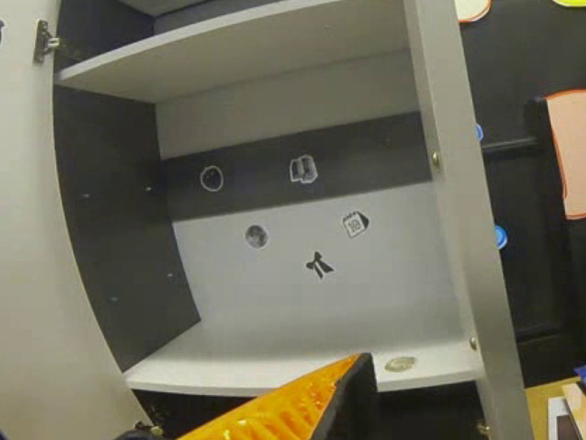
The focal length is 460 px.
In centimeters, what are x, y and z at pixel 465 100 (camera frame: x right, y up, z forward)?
(6.0, 4.9, 14.7)

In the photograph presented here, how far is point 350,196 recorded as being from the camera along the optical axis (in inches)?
27.14

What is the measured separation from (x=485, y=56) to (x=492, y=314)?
2.843 feet

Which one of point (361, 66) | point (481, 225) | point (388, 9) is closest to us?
point (481, 225)

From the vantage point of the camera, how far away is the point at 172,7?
708mm

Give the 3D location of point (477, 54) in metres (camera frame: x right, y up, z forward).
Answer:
(0.373, 0.405, 0.837)

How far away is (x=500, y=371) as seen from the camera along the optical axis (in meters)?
0.162

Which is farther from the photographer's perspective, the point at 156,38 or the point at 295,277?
the point at 295,277

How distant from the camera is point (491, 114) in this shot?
0.841 m

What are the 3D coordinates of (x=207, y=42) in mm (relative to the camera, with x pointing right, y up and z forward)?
(-114, 216, 477)

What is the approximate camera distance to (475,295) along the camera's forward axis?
0.523 ft

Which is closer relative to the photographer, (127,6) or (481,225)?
(481,225)

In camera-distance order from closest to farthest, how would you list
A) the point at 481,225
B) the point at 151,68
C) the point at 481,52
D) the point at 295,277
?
the point at 481,225 < the point at 151,68 < the point at 295,277 < the point at 481,52

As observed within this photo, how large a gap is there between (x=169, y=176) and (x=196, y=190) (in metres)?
0.065

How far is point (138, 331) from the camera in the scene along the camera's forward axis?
0.675m

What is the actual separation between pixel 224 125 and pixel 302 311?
0.366 meters

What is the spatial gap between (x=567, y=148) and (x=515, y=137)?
12.3 cm

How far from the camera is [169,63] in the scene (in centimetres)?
54.0

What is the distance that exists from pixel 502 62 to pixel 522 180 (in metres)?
0.299

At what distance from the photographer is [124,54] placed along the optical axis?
0.478 m

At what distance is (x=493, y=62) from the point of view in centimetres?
83.0

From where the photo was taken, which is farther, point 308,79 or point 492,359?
point 308,79

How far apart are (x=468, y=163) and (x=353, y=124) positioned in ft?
1.778
